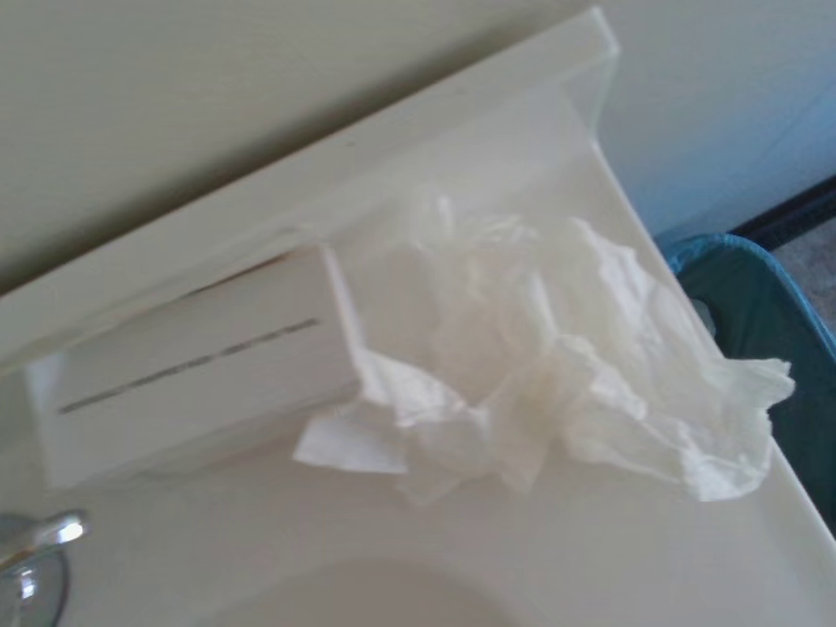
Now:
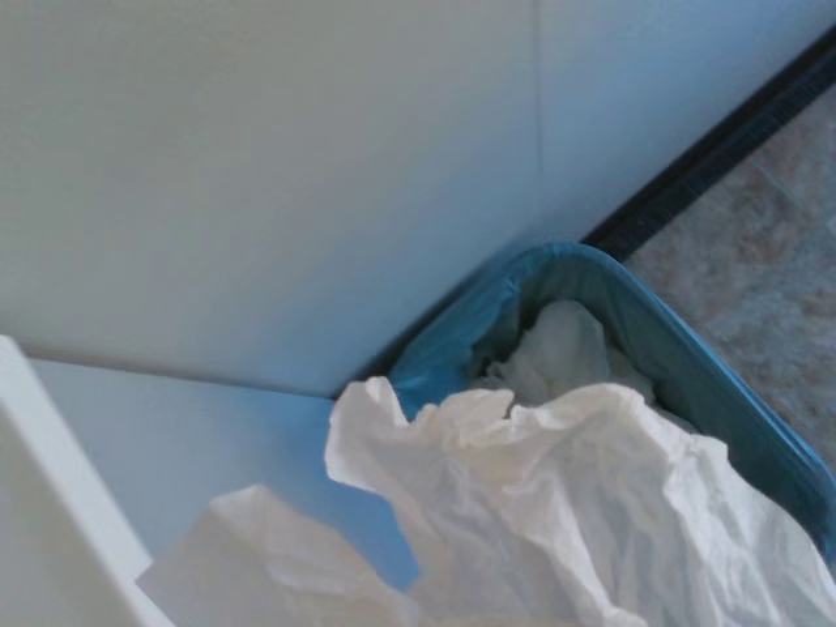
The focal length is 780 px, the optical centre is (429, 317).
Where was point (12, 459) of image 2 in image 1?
[601, 200]
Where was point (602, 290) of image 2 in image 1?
[745, 290]
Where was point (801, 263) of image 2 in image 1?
out of view
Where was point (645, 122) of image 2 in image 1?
[816, 150]
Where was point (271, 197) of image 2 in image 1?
[695, 78]
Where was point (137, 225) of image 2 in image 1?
[649, 55]
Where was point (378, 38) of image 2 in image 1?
out of view
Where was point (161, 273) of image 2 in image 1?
[602, 116]
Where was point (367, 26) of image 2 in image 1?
out of view
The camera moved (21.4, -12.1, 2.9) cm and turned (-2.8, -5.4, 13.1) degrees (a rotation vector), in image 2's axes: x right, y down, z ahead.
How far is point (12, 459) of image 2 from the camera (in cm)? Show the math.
Same point in image 1: (601, 200)
Lens distortion: small
With the camera's turn undone = (601, 200) rotated by (2.8, 5.4, -13.1) degrees = (645, 112)
Shift in x = 645 - 12 = 633 px
Pixels from centre = 645 - 429 = 216 px
Depth = (focal length × move right - pixels from centre × move ahead) / shift = (780 × 21.4 - 216 × 2.9) / 633 = (16692 - 626.4) / 633 = 16065.6 / 633 = 25.4 cm
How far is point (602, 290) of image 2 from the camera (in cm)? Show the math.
Same point in image 1: (745, 290)
Lens distortion: small
With the camera's turn undone = (745, 290) rotated by (2.8, 5.4, -13.1) degrees = (816, 167)
Shift in x = 816 - 602 = 214 px
Pixels from centre = 816 - 429 = 387 px
Depth = (focal length × move right - pixels from centre × move ahead) / shift = (780 × 21.4 - 387 × 2.9) / 214 = (16692 - 1122.3) / 214 = 15569.7 / 214 = 72.8 cm
